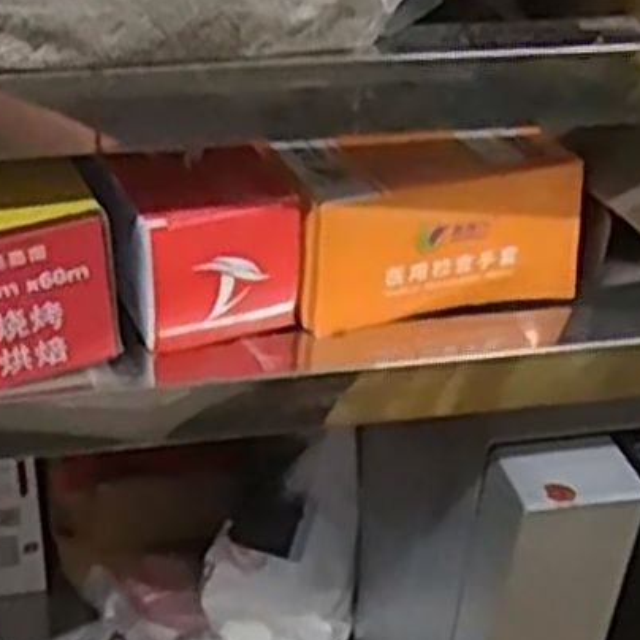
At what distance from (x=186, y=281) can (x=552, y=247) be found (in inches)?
6.38

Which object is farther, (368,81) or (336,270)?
(336,270)

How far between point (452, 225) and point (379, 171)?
0.159 ft

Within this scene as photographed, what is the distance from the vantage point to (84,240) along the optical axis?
1.422 ft

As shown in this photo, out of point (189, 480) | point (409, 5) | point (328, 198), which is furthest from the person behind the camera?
point (189, 480)

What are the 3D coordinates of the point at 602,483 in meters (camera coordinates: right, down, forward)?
(0.131, 0.076, 0.575)

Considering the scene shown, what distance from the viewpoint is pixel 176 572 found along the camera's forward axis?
100.7cm

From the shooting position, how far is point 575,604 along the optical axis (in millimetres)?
599

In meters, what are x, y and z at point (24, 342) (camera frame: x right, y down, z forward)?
(-0.110, 0.009, 0.446)

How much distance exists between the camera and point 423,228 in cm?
49.3

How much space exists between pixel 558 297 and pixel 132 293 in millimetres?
189

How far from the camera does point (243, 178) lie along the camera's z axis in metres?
0.51

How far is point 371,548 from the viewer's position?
2.710ft

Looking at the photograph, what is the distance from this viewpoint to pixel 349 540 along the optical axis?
82.5cm

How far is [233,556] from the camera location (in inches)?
33.14

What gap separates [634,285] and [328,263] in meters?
0.15

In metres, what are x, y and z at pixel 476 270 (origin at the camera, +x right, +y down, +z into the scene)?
(0.065, -0.021, 0.516)

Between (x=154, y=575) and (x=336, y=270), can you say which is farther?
(x=154, y=575)

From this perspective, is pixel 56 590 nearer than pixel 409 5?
No

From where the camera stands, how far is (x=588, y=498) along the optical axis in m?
0.57

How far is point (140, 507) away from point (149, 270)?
55.5 centimetres

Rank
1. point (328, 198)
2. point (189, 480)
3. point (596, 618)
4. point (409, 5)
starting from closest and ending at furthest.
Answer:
1. point (409, 5)
2. point (328, 198)
3. point (596, 618)
4. point (189, 480)

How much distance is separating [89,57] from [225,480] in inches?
24.05
